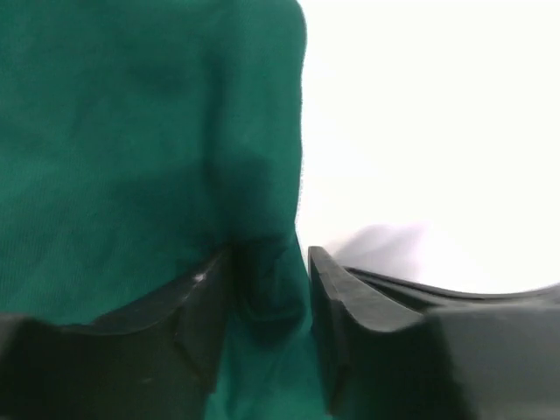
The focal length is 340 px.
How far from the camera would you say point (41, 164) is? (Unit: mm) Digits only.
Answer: 128
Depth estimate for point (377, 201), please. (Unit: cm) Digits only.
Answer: 20.8
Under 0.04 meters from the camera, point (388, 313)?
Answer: no
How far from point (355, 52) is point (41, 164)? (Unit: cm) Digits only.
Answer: 15.1
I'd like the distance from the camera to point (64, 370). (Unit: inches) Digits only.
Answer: 1.9
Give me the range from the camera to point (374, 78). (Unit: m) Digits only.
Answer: 0.181
